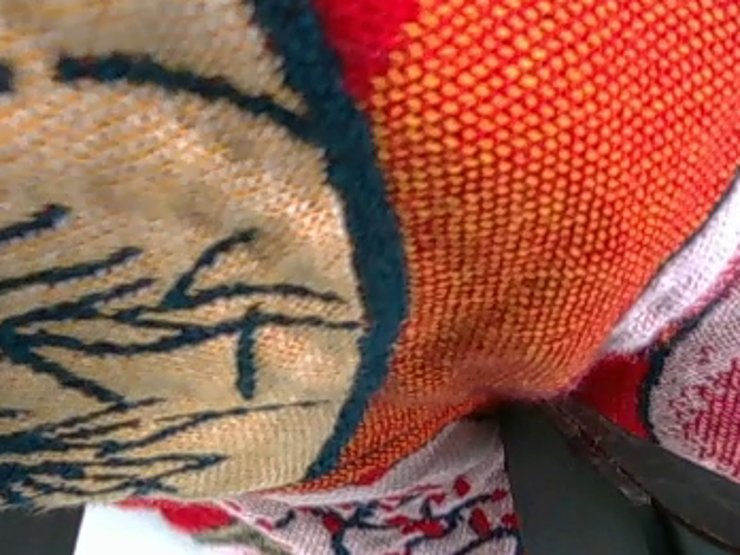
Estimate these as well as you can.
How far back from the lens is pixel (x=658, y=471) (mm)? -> About 97 mm from the camera.
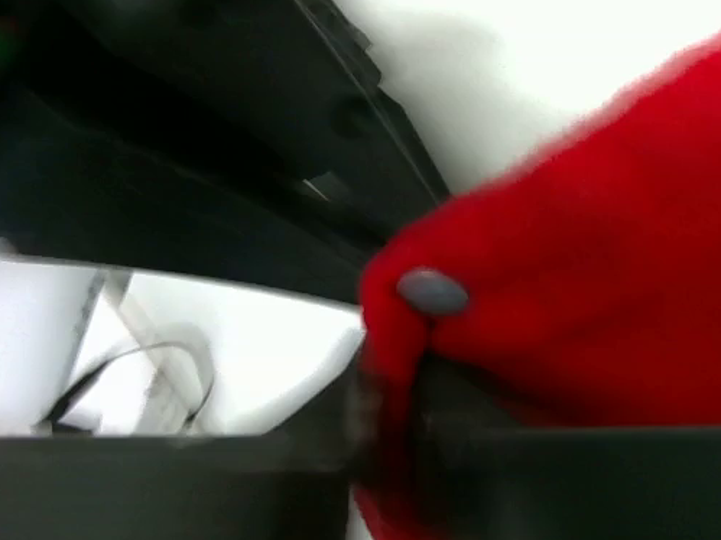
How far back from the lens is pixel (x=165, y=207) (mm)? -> About 92 mm from the camera.
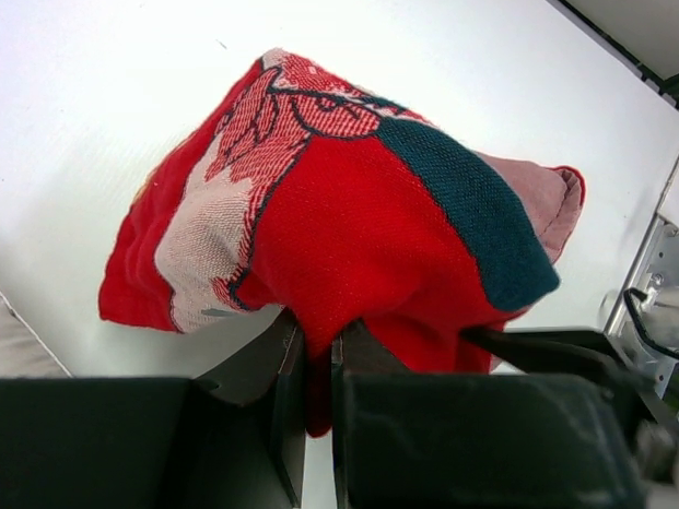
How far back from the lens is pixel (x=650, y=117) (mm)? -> About 506 mm from the camera.
